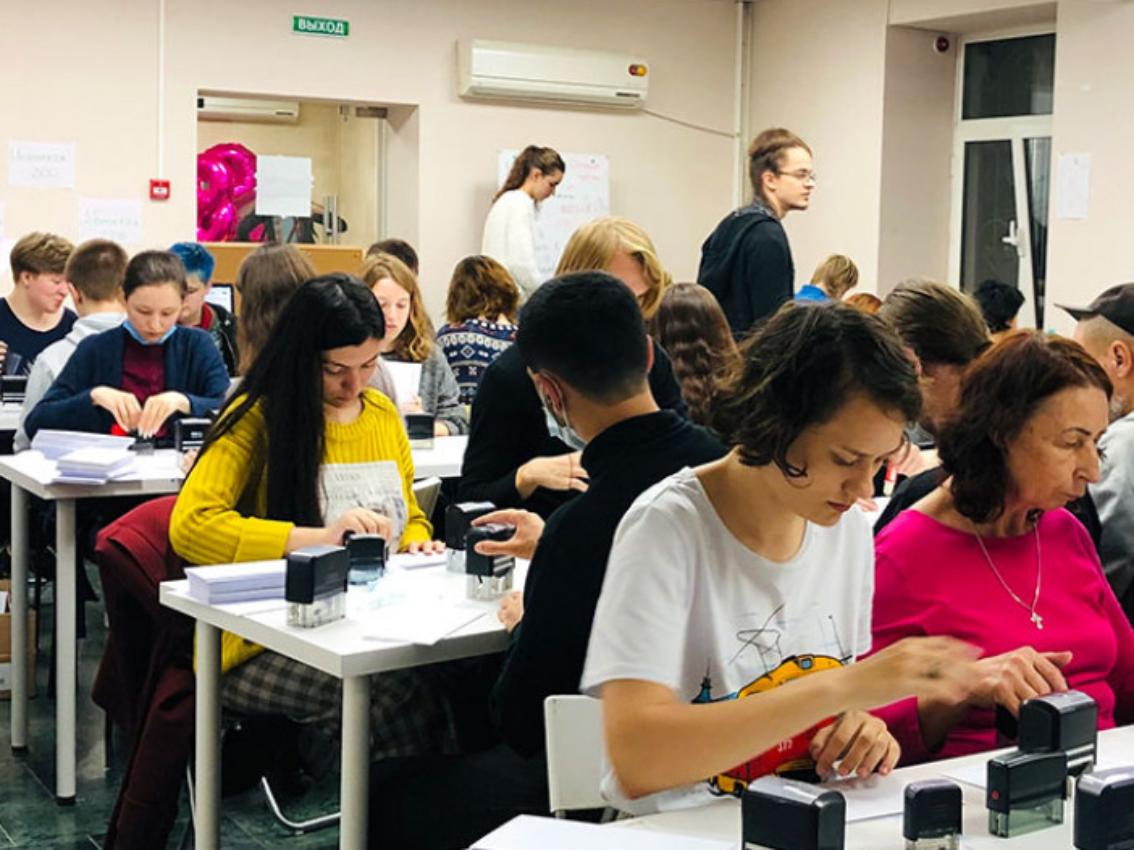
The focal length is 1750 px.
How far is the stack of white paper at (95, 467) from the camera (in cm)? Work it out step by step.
Edges: (56, 460), (133, 465)
Real size ≈ 19.3 cm
Apparent size = sqrt((133 - 56)^2 + (465 - 460)^2) = 77 px
Distance from the camera = focal length * real size / apparent size = 1750 * 19.3 / 77 = 438.6 cm
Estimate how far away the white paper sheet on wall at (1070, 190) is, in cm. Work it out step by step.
Edges: (1072, 152), (1071, 220)
Real size ≈ 34.4 cm
Apparent size = sqrt((1072 - 1071)^2 + (220 - 152)^2) = 68 px
Distance from the camera = focal length * real size / apparent size = 1750 * 34.4 / 68 = 885.3 cm
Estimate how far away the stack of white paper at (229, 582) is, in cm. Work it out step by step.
Edges: (189, 588), (285, 579)
Real size ≈ 16.8 cm
Apparent size = sqrt((285 - 189)^2 + (588 - 579)^2) = 96 px
Distance from the camera = focal length * real size / apparent size = 1750 * 16.8 / 96 = 306.2 cm
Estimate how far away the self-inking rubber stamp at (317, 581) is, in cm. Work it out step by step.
Edges: (314, 546), (314, 627)
Real size ≈ 13.2 cm
Apparent size = 627 - 546 = 81 px
Distance from the camera = focal length * real size / apparent size = 1750 * 13.2 / 81 = 285.2 cm
